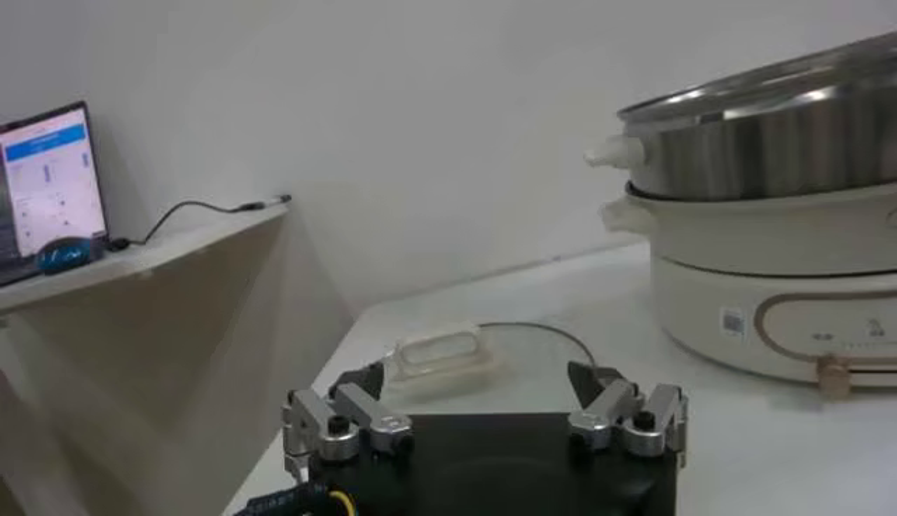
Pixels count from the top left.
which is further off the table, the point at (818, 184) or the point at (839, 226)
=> point at (818, 184)
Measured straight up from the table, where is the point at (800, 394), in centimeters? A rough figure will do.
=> 0
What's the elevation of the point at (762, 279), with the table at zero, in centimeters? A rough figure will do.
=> 9
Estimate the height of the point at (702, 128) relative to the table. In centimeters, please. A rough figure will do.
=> 20
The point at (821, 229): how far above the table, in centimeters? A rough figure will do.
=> 13
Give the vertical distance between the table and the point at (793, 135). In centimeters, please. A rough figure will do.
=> 19
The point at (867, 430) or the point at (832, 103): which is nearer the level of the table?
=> point at (867, 430)
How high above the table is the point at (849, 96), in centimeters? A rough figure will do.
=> 20
